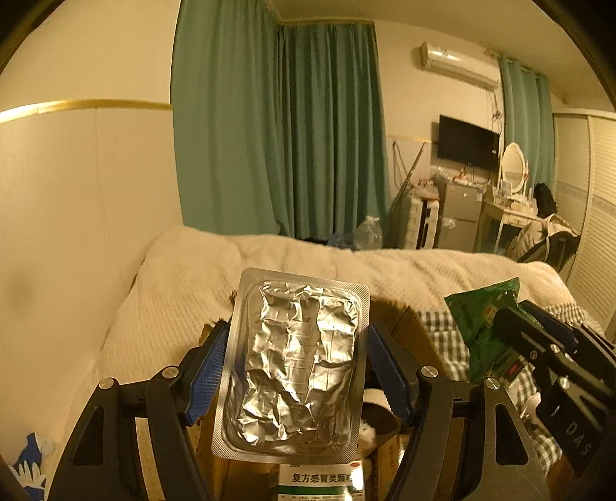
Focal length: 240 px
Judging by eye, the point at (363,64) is 1.55 meters from the camera.
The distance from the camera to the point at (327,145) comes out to 2.00 meters.
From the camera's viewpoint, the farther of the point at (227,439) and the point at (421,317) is the point at (421,317).
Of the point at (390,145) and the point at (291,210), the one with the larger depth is the point at (291,210).
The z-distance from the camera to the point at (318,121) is 1.92 meters.
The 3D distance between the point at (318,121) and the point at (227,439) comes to 2.32 meters.
